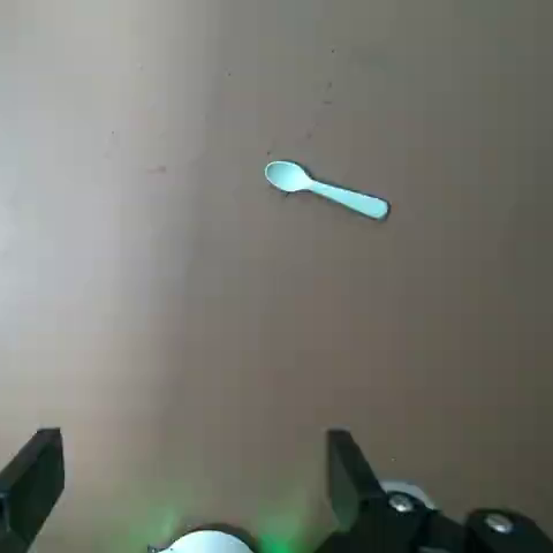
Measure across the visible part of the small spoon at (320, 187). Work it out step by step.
Real size ≈ 15.8 cm
Opposite edges: (265, 169), (388, 210)
Apparent size = √((388 - 265)² + (210 - 169)²) = 130 px
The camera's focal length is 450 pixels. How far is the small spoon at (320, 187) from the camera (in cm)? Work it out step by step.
Distance = focal length · real size / apparent size = 450 · 15.8 / 130 = 54.7 cm
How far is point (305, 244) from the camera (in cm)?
55.8
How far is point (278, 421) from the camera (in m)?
0.616
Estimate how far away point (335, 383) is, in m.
0.599
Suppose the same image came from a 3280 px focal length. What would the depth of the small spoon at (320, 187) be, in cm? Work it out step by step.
Distance = focal length · real size / apparent size = 3280 · 15.8 / 130 = 398.6 cm
